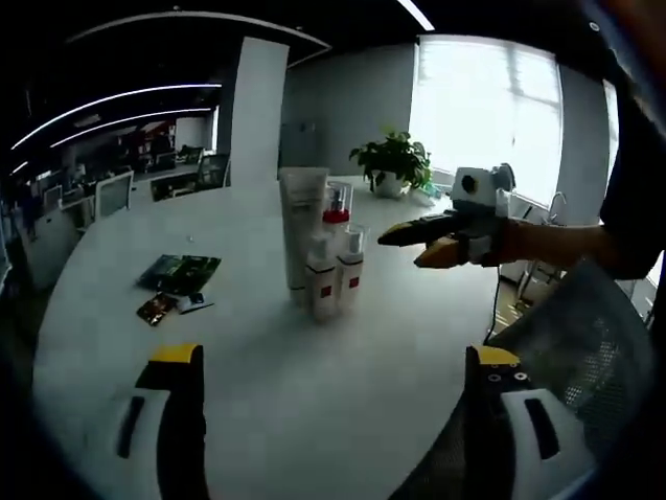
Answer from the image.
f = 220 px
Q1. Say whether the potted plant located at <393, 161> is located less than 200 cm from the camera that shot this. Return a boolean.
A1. True

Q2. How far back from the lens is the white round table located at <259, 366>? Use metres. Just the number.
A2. 0.206

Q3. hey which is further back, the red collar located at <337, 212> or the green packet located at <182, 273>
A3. green packet

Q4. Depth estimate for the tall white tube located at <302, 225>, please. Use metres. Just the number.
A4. 0.249

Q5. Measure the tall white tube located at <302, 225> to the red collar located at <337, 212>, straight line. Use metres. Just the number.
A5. 0.053

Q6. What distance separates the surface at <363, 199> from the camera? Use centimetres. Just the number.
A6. 92.6

